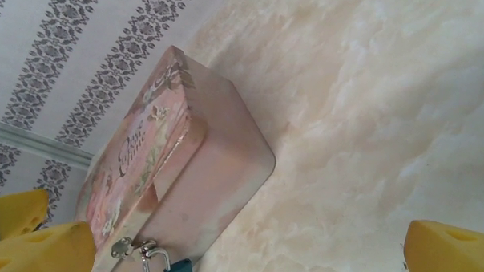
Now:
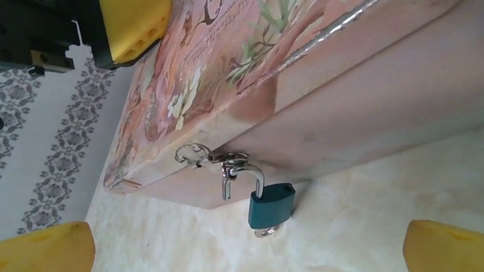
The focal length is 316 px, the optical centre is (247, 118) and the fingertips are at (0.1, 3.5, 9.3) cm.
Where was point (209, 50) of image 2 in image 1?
[124, 188]
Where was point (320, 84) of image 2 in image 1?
[172, 181]
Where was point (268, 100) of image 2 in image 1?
[153, 195]
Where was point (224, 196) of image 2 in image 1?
out of view
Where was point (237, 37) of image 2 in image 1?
[137, 175]
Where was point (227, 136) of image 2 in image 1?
[139, 226]
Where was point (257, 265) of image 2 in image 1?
out of view
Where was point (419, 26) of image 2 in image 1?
[196, 150]
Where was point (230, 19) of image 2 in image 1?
[133, 169]
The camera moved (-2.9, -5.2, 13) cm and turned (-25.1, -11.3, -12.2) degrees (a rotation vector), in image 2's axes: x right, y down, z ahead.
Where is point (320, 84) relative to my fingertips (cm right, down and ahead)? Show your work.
In image 1: (172, 181)
Lens distortion: small
Corrected for the turn = (172, 181) rotated by (25.1, 11.3, 12.2) degrees = (239, 30)
Disparity in x = 239 - 320 = -81 px
Pixels from centre = 239 - 247 = -8 px
Depth = (focal length * move right - pixels from centre * move ahead) / disparity = (316 * (-2.9) - (-8) * 13) / (-81) = (-916.4 - (-104)) / (-81) = -812.4 / (-81) = 10.0 cm
Right of the camera = (x - centre x) * depth / focal length = (320 - 247) * 10.0 / 316 = 2.3 cm
Down from the camera = (y - centre y) * depth / focal length = (84 - 118) * 10.0 / 316 = -1.1 cm
From the fingertips = (right, down, depth) - fingertips = (2.3, -1.1, 10.0) - (0.1, 3.5, 9.3) = (2.2, -4.6, 0.7) cm
Would closing now pinch that exact spot? no
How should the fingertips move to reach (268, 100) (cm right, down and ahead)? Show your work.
In image 1: (153, 195)
Lens distortion: small
Corrected for the turn = (153, 195) rotated by (25.1, 11.3, 12.2) degrees = (219, 40)
Disparity in y = 40 - 100 = -60 px
Pixels from centre = 40 - 118 = -78 px
Depth = (focal length * move down - pixels from centre * move ahead) / disparity = (316 * (-5.2) - (-78) * 13) / (-60) = (-1643.2 - (-1014)) / (-60) = -629.2 / (-60) = 10.5 cm
Right of the camera = (x - centre x) * depth / focal length = (268 - 247) * 10.5 / 316 = 0.7 cm
Down from the camera = (y - centre y) * depth / focal length = (100 - 118) * 10.5 / 316 = -0.6 cm
From the fingertips = (right, down, depth) - fingertips = (0.7, -0.6, 10.5) - (0.1, 3.5, 9.3) = (0.6, -4.1, 1.2) cm
Would closing now pinch that exact spot? no
